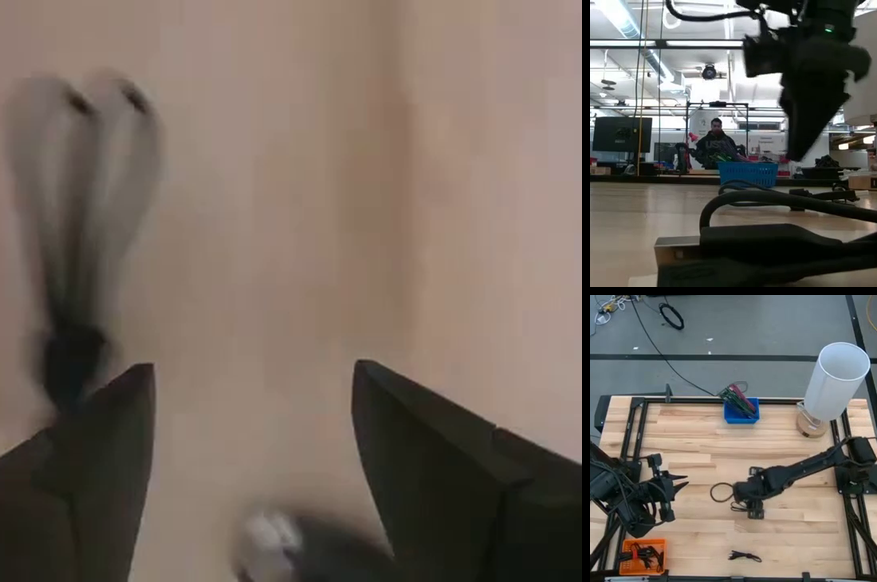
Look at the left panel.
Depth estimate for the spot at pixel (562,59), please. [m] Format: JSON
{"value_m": 0.17}
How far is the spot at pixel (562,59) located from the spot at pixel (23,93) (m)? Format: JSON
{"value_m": 0.16}
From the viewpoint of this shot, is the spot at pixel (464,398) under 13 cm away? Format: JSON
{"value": false}
